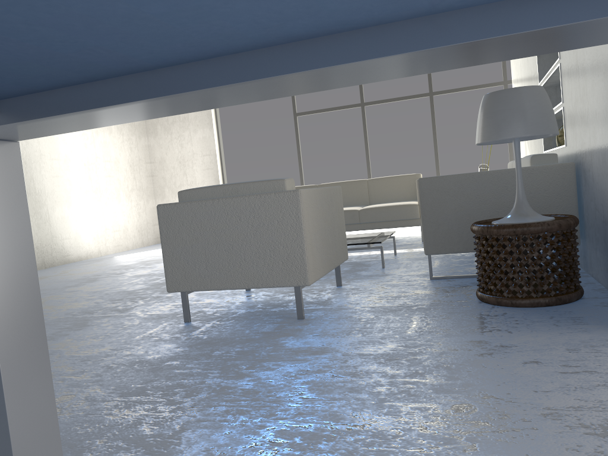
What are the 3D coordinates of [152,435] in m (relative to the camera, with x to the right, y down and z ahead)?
(-0.39, 0.53, 1.35)

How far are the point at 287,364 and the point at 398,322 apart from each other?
23.5 inches

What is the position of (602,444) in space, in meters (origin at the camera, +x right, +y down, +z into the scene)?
(0.61, 0.44, 1.08)

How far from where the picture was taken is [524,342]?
69.8 inches

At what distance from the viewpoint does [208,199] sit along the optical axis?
2.49 metres

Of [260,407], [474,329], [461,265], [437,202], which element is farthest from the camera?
[461,265]

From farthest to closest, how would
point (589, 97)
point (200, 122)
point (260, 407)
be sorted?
point (200, 122)
point (589, 97)
point (260, 407)

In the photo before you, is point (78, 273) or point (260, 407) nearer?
point (260, 407)

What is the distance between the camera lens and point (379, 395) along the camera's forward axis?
4.76 feet

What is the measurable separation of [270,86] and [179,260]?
6.54 feet

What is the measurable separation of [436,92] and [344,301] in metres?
5.29

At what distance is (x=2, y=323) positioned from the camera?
86 cm

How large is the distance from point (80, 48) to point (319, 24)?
26 cm

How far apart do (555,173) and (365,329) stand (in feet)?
4.64

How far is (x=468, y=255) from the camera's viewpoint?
150 inches

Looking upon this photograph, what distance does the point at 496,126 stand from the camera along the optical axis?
2.25 meters

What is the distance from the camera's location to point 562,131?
363 cm

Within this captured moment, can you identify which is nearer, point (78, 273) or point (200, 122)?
point (78, 273)

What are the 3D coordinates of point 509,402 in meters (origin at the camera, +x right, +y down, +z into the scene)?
(0.51, 0.44, 1.32)

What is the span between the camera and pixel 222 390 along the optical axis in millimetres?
1617

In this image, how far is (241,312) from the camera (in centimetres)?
271

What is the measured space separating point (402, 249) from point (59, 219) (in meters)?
4.36

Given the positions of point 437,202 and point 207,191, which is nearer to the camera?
point 207,191
